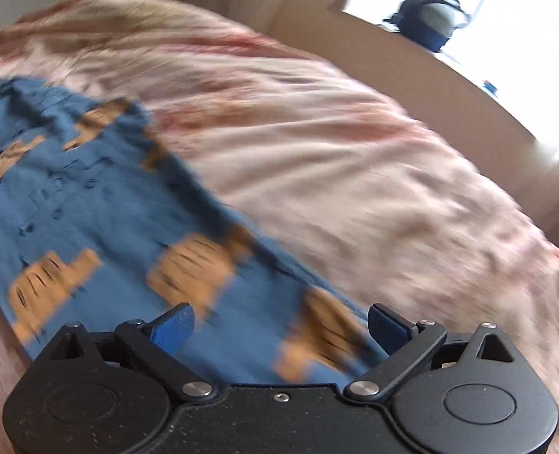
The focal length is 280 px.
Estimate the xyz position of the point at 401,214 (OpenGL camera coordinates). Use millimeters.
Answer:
(111, 12, -243)

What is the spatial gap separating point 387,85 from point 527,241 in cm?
135.9

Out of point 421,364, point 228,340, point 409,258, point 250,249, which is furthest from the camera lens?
point 409,258

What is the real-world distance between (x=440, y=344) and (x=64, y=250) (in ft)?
0.709

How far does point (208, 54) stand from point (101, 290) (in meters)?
0.348

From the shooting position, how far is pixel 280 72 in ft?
1.127

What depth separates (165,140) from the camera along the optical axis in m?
0.228

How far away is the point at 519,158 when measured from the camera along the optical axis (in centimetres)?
104.7

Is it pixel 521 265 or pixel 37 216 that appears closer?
pixel 37 216

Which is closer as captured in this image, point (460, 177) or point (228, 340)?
point (228, 340)

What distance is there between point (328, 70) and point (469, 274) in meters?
0.342

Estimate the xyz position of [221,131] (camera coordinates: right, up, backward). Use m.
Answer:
(-0.056, 0.093, -0.261)

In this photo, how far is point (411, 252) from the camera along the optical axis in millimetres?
227

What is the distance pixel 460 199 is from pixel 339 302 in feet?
0.712

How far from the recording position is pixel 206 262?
181 millimetres

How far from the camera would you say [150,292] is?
6.22 inches

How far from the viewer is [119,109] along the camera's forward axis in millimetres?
250

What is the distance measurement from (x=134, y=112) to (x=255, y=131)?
0.128m

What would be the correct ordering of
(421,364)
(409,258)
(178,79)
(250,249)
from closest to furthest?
(421,364), (250,249), (409,258), (178,79)

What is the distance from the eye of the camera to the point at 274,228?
0.212 m

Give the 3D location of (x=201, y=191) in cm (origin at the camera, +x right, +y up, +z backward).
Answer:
(-5.9, 2.7, -20.8)

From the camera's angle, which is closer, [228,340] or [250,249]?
[228,340]

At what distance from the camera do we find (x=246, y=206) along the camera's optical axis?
0.217 meters
